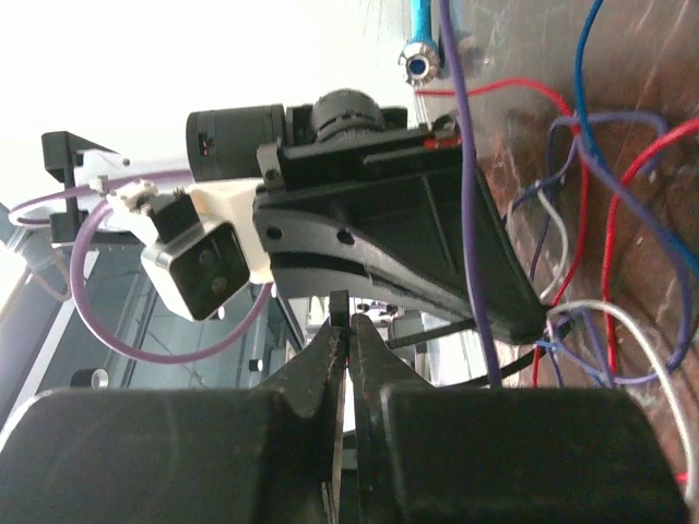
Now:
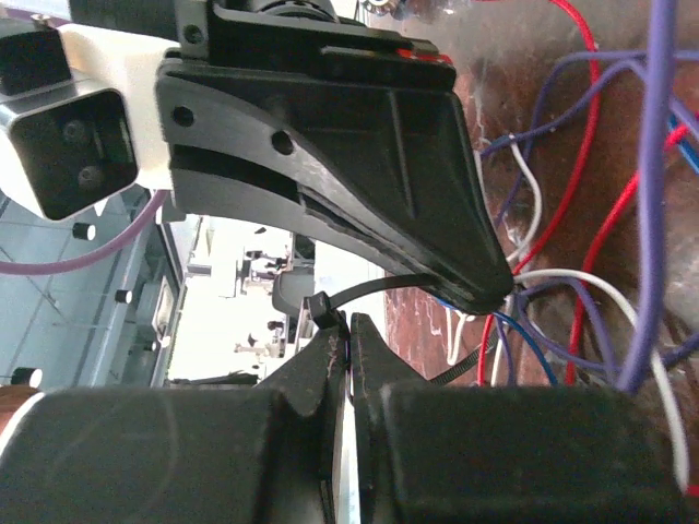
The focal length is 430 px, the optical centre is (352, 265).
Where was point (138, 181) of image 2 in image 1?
[251, 280]
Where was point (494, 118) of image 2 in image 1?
[523, 170]
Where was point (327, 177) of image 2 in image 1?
[382, 257]
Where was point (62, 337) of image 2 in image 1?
hidden
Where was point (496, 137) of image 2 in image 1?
[527, 186]
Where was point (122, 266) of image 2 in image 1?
[251, 339]
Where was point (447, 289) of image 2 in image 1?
[489, 329]
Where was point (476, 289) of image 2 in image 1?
[512, 326]
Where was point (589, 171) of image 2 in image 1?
[592, 214]
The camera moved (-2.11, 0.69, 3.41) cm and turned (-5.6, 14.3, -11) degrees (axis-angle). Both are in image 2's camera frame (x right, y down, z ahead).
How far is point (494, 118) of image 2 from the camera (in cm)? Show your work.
In image 1: (523, 170)
Lens distortion: small
Corrected for the turn = (523, 170) rotated by (5.6, -14.3, 11) degrees = (428, 156)
Parallax in x = 428 - 494 = -66 px
Pixels from centre = 428 - 352 = 76 px
Depth = (focal length * move right - pixels from centre * move ahead) / parallax = (430 * (-2.11) - 76 * 3.41) / (-66) = (-907.3 - 259.16) / (-66) = -1166.46 / (-66) = 17.7 cm
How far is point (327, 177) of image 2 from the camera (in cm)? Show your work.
In image 1: (382, 257)
Lens distortion: small
Corrected for the turn = (382, 257) rotated by (5.6, -14.3, 11) degrees = (279, 210)
Parallax in x = 279 - 327 = -48 px
Pixels from centre = 279 - 352 = -73 px
Depth = (focal length * move right - pixels from centre * move ahead) / parallax = (430 * (-2.11) - (-73) * 3.41) / (-48) = (-907.3 - (-248.93)) / (-48) = -658.37 / (-48) = 13.7 cm
